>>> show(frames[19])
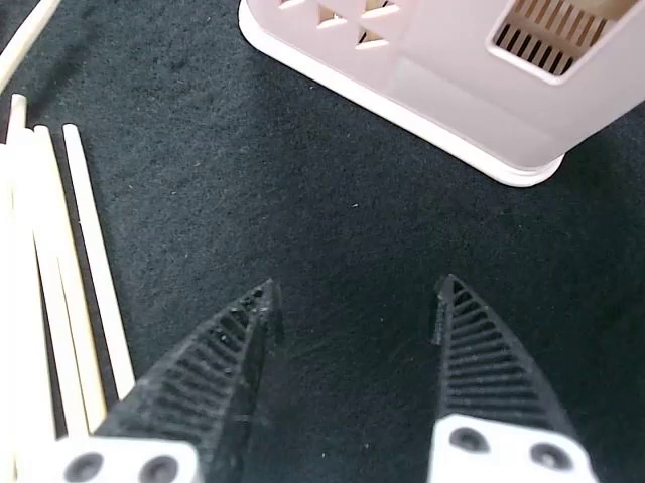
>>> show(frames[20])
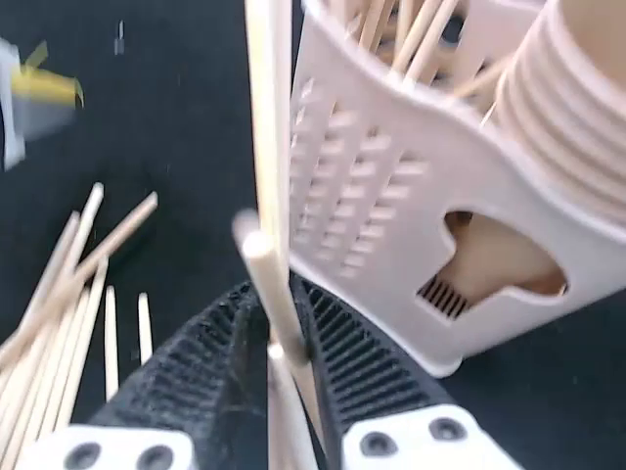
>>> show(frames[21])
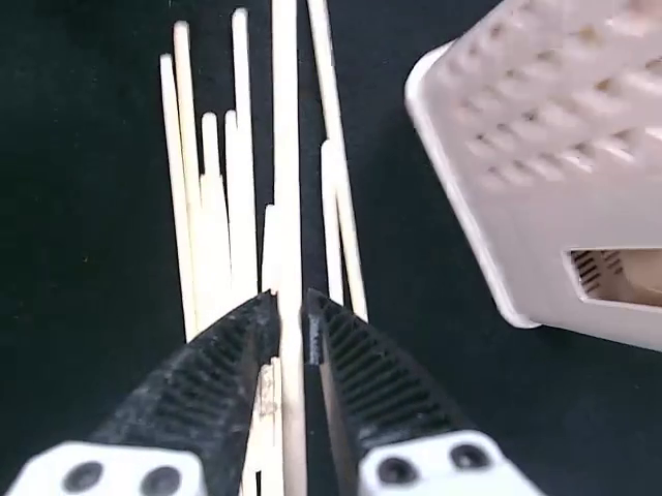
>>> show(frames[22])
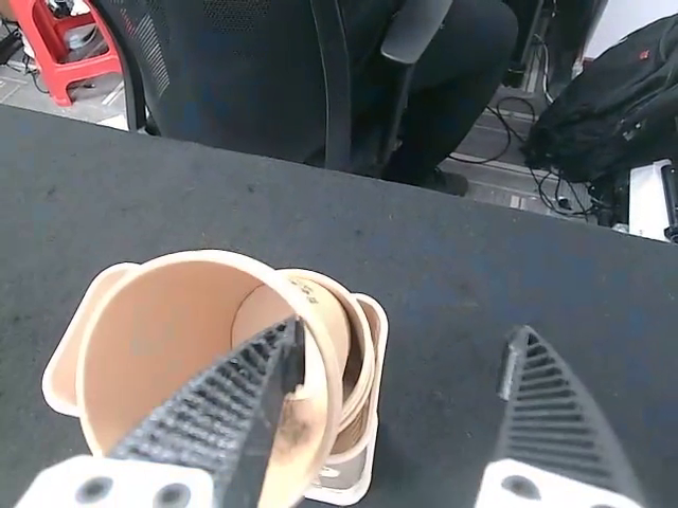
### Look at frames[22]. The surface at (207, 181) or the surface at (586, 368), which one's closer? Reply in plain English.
Of the surface at (586, 368) and the surface at (207, 181), the lower depth value goes to the surface at (586, 368).

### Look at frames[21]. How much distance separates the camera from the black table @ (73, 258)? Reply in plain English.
By my estimate, the black table @ (73, 258) is 18.8 centimeters from the camera.

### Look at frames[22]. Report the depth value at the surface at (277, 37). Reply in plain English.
By my estimate, the surface at (277, 37) is 64.2 centimeters from the camera.

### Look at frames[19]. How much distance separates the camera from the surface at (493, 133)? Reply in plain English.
The depth of the surface at (493, 133) is 17.1 centimeters.

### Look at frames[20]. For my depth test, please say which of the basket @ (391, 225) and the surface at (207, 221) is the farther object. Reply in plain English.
Checking the basket @ (391, 225) against the surface at (207, 221), the farther from the camera turns out to be the surface at (207, 221).

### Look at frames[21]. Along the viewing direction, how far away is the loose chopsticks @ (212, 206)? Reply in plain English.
The picture puts the loose chopsticks @ (212, 206) at a depth of 20.1 centimeters.

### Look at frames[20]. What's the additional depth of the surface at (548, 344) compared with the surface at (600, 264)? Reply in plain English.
The extra depth of the surface at (548, 344) over the surface at (600, 264) is 14.7 centimeters.

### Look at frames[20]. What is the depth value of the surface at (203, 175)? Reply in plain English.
Seen from the camera, the surface at (203, 175) lies at a depth of 28.8 centimeters.

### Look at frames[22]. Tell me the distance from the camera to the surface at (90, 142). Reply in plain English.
Seen from the camera, the surface at (90, 142) lies at a depth of 49.0 centimeters.

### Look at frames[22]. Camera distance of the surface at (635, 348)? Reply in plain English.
From where the picture was taken, the surface at (635, 348) is about 36.7 centimeters away.

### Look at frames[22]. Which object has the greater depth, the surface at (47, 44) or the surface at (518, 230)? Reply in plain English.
Of the pair the surface at (47, 44) and the surface at (518, 230), the one farther out is the surface at (47, 44).

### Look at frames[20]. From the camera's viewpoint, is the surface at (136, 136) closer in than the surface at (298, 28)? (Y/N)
Y

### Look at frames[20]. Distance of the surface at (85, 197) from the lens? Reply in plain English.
The distance between the lens and the surface at (85, 197) is 26.5 centimeters.

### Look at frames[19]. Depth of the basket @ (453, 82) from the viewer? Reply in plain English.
The basket @ (453, 82) lies at roughly 15.7 centimeters from the camera.

